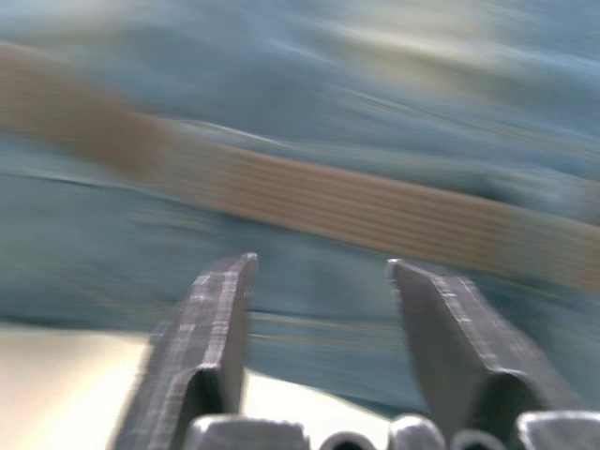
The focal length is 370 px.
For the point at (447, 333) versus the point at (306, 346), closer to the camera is the point at (447, 333).
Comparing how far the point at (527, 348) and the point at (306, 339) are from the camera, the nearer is the point at (527, 348).
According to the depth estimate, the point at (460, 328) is 2.6 inches from the camera.
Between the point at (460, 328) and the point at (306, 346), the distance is 3.7 inches.
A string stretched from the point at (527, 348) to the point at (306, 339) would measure 3.9 inches.
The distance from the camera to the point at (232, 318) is 2.6 inches.
